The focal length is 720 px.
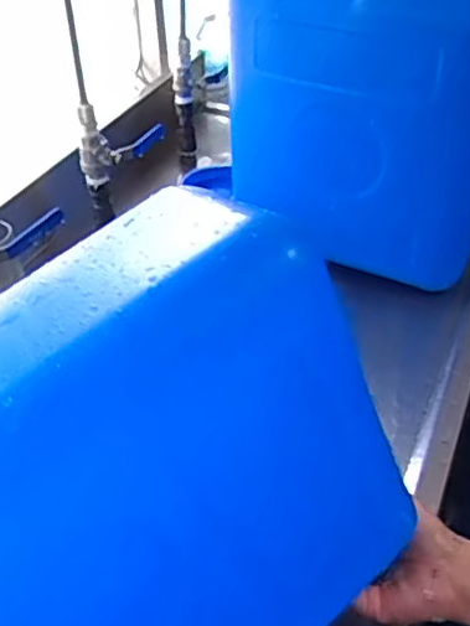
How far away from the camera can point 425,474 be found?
72.3 centimetres

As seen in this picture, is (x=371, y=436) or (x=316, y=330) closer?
(x=316, y=330)

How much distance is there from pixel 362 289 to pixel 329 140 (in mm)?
197

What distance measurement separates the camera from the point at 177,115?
1147 millimetres

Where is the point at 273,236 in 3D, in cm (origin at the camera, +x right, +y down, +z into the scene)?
(2.2, -4.3, 40.1)

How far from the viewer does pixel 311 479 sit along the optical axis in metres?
0.472

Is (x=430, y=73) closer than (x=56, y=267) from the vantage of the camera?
No

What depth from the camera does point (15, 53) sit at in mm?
923

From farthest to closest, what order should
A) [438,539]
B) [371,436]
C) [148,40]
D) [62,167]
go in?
1. [148,40]
2. [62,167]
3. [438,539]
4. [371,436]

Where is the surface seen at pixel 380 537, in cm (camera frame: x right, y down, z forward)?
(10.1, 15.5, 50.8)

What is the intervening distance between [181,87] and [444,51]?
0.495 metres

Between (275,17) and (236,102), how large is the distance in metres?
0.133

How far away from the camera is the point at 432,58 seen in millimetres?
737

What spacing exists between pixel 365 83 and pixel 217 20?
1.880ft

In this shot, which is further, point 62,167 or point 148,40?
point 148,40

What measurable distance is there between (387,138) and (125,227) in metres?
0.465

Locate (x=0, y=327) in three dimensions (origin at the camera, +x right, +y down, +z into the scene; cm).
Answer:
(-12.9, 0.8, 40.5)

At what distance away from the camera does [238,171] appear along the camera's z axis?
0.929 metres

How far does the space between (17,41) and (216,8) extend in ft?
1.453

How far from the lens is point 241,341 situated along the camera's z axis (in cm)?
42.6

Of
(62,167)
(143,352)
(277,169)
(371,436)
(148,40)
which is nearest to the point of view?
(143,352)

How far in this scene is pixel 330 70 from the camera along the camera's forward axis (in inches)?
30.47

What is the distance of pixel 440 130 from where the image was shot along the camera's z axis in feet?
2.680
